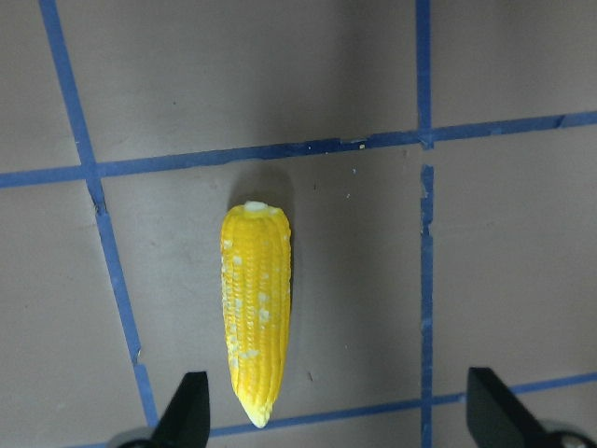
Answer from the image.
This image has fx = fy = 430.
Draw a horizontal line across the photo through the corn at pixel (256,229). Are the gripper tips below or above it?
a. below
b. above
a
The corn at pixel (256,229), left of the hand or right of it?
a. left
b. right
a
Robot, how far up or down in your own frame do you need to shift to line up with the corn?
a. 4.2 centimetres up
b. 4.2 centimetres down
a
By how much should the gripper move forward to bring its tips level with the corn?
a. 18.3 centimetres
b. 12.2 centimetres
b
